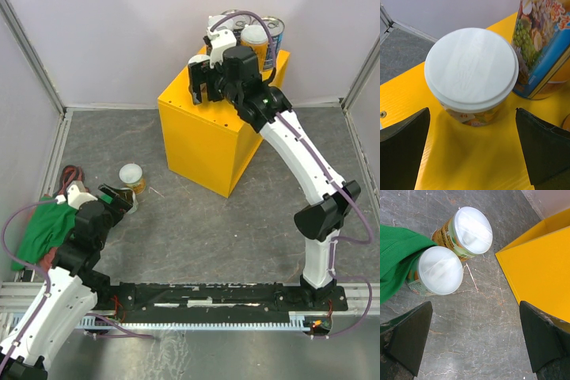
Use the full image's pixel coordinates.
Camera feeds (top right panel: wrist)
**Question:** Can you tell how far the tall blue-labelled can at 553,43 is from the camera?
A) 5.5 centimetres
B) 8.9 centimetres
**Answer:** B)

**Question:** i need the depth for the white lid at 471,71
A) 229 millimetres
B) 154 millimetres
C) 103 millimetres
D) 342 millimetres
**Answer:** C)

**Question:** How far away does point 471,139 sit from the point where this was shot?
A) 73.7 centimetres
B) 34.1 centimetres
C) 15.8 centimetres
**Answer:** C)

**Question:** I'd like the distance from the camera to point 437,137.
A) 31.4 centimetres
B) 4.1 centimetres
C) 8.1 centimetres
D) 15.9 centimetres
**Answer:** D)

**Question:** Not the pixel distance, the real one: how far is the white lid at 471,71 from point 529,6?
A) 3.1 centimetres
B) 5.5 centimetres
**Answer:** B)

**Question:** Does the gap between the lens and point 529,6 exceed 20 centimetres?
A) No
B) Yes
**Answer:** A)

